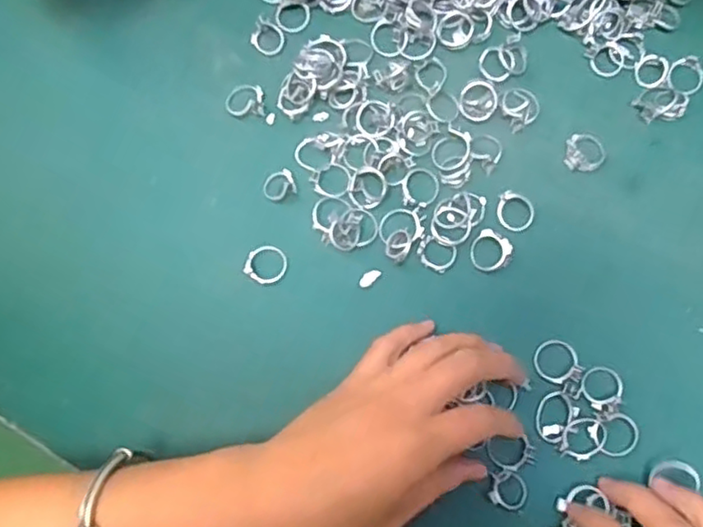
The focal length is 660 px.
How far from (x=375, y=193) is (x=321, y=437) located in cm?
14.1

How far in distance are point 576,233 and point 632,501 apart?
13.9 cm

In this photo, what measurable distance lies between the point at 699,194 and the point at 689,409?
0.383 ft

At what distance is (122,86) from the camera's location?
1.296 feet

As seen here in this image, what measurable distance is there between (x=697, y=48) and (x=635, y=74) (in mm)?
39

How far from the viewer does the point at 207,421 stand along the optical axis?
0.345m

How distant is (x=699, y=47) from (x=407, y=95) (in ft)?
0.557

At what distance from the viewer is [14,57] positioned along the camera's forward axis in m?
0.402

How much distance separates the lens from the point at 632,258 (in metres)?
0.347

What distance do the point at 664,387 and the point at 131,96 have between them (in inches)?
13.28

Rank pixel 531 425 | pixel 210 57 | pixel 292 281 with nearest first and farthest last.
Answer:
pixel 531 425 < pixel 292 281 < pixel 210 57

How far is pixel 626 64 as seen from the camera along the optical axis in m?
0.367

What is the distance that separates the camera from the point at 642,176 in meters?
0.355

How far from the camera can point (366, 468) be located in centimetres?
26.8

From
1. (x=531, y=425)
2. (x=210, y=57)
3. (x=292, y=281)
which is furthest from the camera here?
(x=210, y=57)

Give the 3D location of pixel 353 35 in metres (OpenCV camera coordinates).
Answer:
(0.002, -0.135, 0.391)

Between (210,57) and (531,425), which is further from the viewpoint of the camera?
(210,57)

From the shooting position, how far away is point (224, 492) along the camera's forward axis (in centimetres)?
27.6

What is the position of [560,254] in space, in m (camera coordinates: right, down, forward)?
(0.113, -0.005, 0.349)

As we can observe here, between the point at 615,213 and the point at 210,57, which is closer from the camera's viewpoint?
the point at 615,213

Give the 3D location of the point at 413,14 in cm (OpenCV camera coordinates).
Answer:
(3.7, -14.4, 37.9)

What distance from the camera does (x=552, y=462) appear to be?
31.7cm
